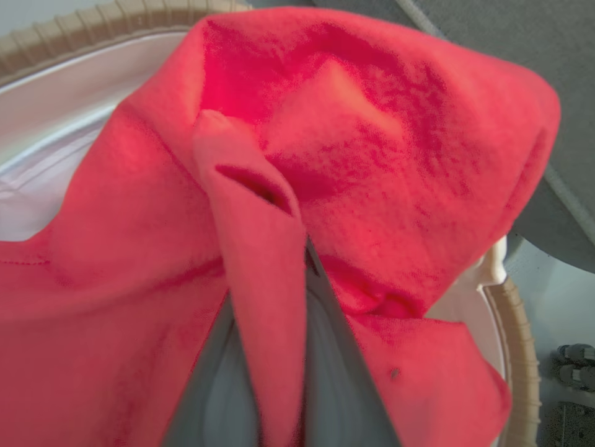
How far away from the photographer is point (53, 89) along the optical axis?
10.1cm

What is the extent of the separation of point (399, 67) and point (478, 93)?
0.02 metres

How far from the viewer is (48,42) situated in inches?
3.52

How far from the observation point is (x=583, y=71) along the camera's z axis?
173mm

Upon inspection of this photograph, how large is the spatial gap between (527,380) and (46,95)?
0.713 ft

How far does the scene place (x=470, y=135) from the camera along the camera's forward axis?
0.296ft

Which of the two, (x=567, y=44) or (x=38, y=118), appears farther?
(x=567, y=44)

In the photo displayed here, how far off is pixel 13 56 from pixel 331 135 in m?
0.11

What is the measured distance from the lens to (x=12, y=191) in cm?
11.5

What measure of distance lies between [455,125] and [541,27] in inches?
5.77

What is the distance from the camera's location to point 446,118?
0.302 feet

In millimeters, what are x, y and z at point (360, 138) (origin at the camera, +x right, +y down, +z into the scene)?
(20, -27, 94)

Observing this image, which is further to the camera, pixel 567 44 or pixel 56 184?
pixel 567 44

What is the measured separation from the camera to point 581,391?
1.030 ft

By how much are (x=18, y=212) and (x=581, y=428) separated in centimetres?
47.8

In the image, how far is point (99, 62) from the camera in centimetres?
10.5

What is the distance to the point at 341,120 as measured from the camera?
9.3 cm

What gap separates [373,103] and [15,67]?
11.9 centimetres

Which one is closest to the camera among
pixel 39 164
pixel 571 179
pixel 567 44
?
pixel 39 164

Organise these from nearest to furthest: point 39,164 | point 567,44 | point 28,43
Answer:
point 28,43 → point 39,164 → point 567,44

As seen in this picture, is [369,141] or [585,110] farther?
[585,110]

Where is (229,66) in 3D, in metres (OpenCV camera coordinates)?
(-0.023, -0.054, 0.100)

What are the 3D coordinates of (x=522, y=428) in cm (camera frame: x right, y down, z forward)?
(8.9, 8.1, 12.2)
